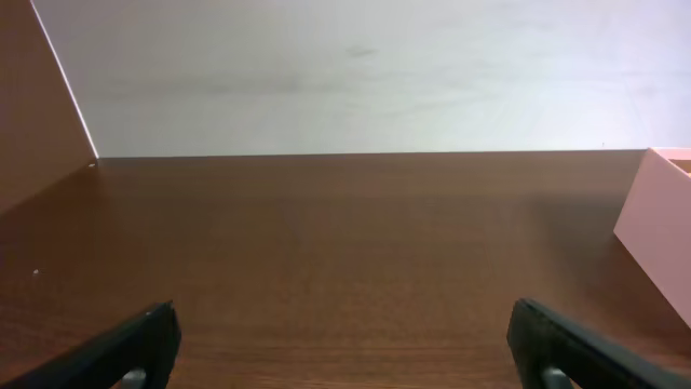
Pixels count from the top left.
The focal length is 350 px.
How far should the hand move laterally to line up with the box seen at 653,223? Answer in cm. 29.3 cm right.
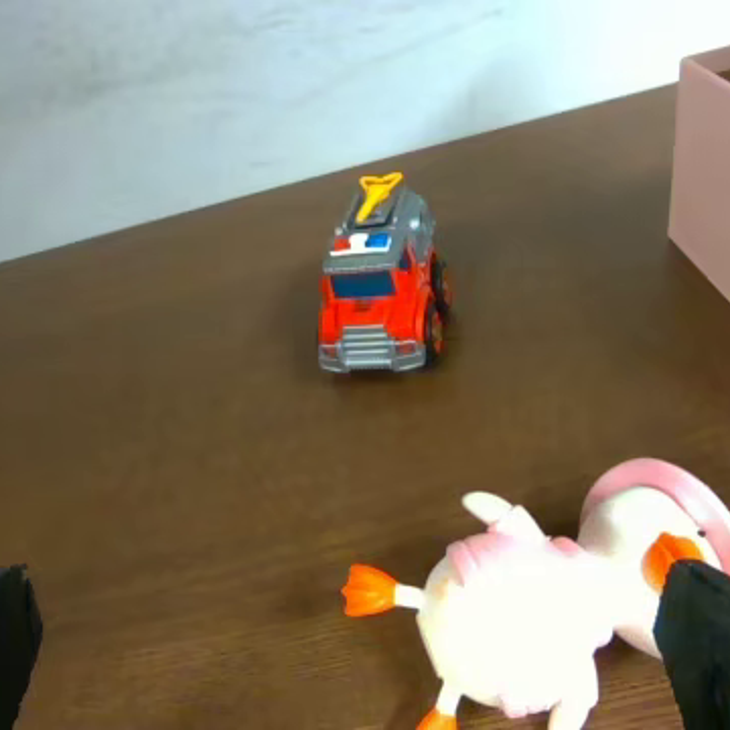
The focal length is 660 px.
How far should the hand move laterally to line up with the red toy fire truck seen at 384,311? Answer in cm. 1.6 cm right.
